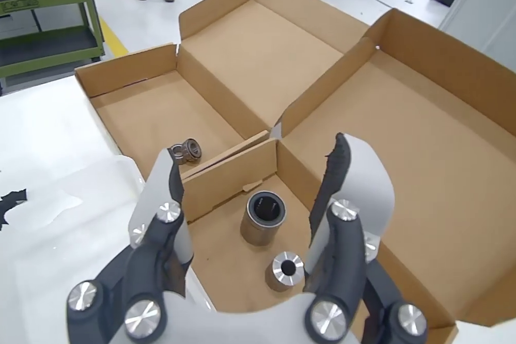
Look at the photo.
Tell me if the large bearing near 265,212 would slide into a 8 cm opening without touching the sides.
Yes

How far back from the lens is the large bearing near 265,212?
33.3 cm

